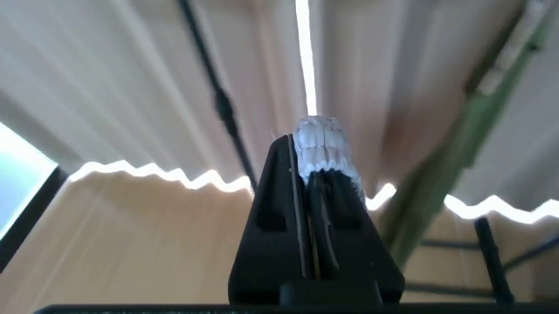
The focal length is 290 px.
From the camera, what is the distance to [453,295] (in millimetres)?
949

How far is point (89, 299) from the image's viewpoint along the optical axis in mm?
1174

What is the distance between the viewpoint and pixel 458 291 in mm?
951

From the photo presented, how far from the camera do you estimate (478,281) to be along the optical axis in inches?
37.74
